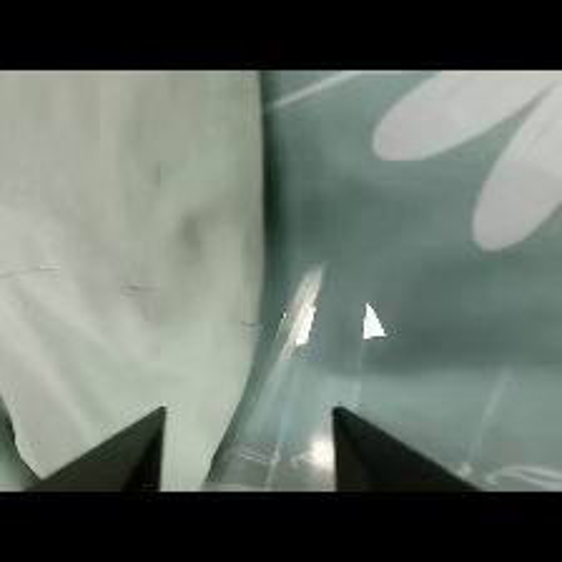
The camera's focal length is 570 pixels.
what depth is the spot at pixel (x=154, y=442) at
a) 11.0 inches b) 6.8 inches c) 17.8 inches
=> b)
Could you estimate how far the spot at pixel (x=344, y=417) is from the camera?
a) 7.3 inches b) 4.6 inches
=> a)
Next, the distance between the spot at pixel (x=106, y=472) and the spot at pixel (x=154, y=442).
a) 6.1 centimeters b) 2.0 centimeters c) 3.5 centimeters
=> c)
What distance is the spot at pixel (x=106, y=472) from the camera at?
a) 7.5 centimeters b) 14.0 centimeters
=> b)
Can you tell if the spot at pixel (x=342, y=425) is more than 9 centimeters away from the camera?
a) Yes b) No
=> a)
